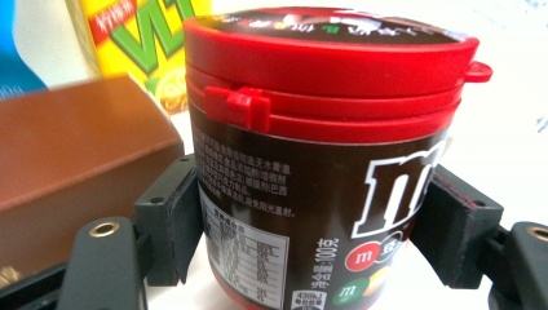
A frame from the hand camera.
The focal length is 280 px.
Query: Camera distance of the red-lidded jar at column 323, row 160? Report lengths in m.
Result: About 0.048 m.
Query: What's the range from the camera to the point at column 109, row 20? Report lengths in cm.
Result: About 12.9 cm.
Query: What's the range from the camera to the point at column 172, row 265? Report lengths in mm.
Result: About 67 mm.
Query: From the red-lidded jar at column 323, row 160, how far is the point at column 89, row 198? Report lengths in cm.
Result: About 7.7 cm.
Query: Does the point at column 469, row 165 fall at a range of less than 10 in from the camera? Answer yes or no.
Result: Yes.
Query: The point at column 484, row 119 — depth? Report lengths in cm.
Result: About 25.5 cm.
